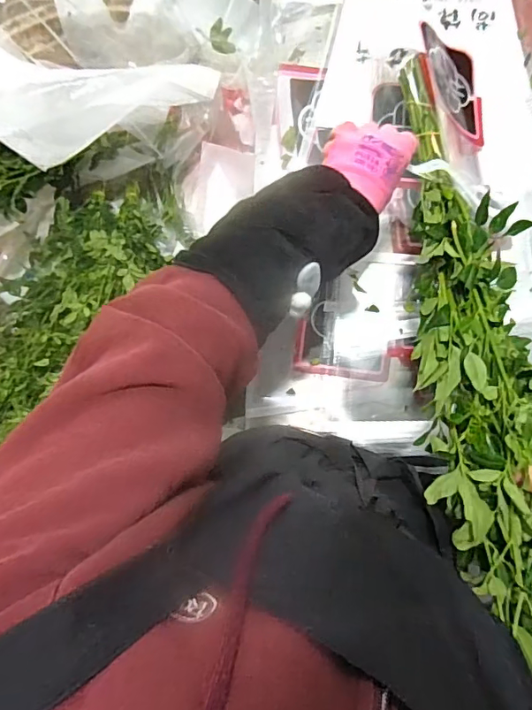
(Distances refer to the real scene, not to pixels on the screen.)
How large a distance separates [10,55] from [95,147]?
19.3 centimetres

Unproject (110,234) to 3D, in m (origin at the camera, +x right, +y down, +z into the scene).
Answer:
(-0.300, -0.236, 1.004)

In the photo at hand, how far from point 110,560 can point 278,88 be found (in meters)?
0.607

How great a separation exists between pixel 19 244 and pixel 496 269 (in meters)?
0.948

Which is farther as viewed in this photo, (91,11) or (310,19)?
(91,11)

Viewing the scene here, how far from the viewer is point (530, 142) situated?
24.88 inches

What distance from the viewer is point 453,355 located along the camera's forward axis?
1.542ft

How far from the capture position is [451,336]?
479 mm

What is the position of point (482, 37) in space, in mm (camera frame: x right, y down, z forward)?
(289, -421, 640)

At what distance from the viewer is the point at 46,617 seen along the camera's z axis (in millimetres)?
178

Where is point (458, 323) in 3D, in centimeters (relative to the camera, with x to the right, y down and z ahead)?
(19.4, -3.2, 48.0)

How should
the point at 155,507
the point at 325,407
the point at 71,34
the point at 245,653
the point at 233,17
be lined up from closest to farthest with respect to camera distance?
1. the point at 245,653
2. the point at 155,507
3. the point at 325,407
4. the point at 233,17
5. the point at 71,34

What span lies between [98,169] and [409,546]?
1001mm

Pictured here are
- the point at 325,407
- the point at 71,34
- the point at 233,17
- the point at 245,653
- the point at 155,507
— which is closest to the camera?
the point at 245,653

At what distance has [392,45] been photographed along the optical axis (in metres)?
0.642

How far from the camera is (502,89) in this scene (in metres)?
0.639

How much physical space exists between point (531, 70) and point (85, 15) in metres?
0.767

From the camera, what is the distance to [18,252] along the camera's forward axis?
1.071 metres

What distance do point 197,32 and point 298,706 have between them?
1000 mm

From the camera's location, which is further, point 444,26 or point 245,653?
point 444,26

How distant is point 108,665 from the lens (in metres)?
0.183

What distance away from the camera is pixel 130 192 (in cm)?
108.9

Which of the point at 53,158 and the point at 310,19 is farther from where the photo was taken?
the point at 53,158
